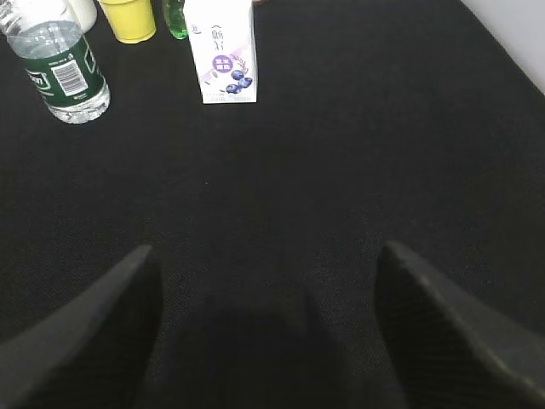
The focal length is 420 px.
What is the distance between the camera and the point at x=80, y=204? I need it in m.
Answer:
0.330m
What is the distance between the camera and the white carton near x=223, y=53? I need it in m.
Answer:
0.354m
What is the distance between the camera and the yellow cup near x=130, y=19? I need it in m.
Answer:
0.443m
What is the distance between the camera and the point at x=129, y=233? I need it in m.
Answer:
0.311m
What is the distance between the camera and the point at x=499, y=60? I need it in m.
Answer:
0.405m
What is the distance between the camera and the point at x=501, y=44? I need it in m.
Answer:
0.439m
